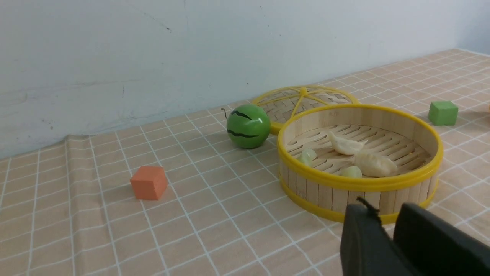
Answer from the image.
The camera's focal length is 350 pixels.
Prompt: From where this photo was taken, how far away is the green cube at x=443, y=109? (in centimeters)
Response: 60.4 cm

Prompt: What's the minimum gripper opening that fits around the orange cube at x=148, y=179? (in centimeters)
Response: 5.4 cm

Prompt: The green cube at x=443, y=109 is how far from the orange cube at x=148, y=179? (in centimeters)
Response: 50.4 cm

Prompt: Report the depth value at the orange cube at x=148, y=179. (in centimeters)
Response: 48.2 cm

